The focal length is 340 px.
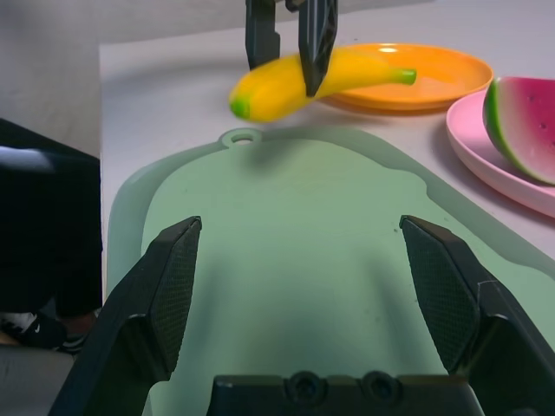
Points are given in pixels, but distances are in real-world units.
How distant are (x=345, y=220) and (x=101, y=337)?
0.159 metres

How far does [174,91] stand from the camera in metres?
0.408

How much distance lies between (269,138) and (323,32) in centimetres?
10.4

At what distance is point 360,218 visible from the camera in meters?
0.208

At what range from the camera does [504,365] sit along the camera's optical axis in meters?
0.075

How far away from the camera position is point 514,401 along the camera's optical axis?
0.071 meters

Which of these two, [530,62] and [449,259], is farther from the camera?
[530,62]

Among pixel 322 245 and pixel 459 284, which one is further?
pixel 322 245

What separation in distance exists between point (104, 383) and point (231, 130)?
273 millimetres

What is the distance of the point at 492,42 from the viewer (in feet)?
1.515

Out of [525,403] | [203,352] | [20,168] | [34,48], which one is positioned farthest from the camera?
[34,48]

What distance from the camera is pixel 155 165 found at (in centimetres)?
27.9

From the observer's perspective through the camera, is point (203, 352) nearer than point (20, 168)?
Yes

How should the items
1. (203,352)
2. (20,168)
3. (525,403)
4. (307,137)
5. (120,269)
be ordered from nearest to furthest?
1. (525,403)
2. (203,352)
3. (120,269)
4. (307,137)
5. (20,168)

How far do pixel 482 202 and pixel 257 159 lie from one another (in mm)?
159

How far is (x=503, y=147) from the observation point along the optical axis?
0.216m

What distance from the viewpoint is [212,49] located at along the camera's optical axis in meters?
0.541

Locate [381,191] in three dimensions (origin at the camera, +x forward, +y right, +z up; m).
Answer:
(0.227, 0.072, 0.011)

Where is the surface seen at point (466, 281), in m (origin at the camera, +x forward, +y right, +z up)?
(0.085, 0.049, -0.019)

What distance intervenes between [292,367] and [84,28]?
1.083 m

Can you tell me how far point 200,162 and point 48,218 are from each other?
289mm

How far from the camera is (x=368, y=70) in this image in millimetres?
267

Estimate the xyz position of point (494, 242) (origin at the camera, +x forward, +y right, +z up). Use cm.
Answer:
(18.1, 11.9, -1.8)
